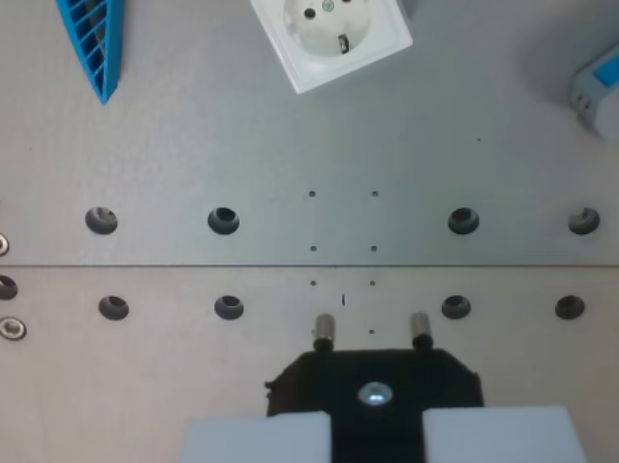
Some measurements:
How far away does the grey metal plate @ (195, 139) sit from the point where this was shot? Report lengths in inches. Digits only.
17.8
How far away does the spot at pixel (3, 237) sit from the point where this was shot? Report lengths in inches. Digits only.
19.2
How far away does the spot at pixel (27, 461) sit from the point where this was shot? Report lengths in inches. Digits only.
22.5
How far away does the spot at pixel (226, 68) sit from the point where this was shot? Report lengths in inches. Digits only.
17.0
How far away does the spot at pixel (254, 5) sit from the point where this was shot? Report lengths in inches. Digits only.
14.3
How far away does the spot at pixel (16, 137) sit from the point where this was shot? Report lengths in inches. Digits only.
17.9
